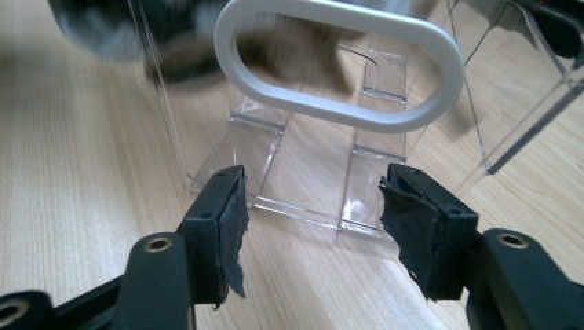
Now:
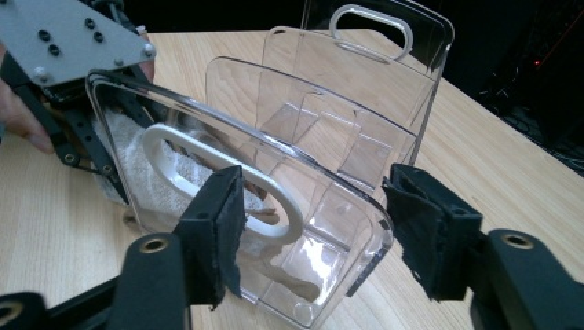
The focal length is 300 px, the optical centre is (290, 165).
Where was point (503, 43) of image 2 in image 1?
out of view
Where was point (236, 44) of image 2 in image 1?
out of view
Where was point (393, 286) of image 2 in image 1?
hidden
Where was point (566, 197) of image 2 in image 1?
out of view
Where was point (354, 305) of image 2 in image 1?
hidden
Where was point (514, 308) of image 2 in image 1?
on the gripper
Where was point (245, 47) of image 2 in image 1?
out of view
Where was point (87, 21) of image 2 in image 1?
out of view
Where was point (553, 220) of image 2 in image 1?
out of view
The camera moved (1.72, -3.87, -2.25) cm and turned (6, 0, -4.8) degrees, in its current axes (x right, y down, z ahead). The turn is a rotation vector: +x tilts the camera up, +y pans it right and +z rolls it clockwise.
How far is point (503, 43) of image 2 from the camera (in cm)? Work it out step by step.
Same point in image 1: out of view, so can't triangulate
Depth by eye ~ 131.2 cm
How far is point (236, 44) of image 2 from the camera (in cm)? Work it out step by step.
Same point in image 1: out of view, so can't triangulate
Depth by eye ~ 47.5 cm
